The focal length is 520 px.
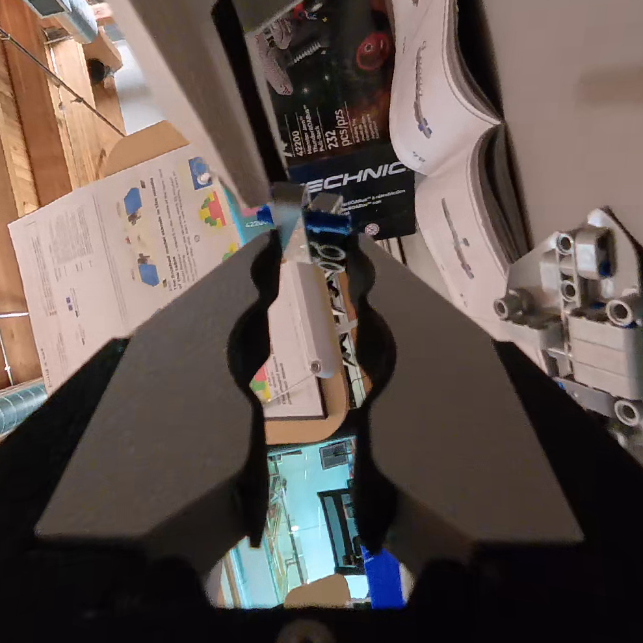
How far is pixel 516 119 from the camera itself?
0.20m

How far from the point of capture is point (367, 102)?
35.5cm

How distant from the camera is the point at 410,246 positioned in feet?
1.54

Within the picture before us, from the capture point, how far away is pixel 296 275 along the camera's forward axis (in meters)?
0.46

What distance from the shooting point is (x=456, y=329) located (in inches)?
3.93

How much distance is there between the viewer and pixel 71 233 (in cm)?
61.1

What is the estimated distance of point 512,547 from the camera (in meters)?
0.07

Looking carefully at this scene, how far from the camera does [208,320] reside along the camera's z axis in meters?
0.10
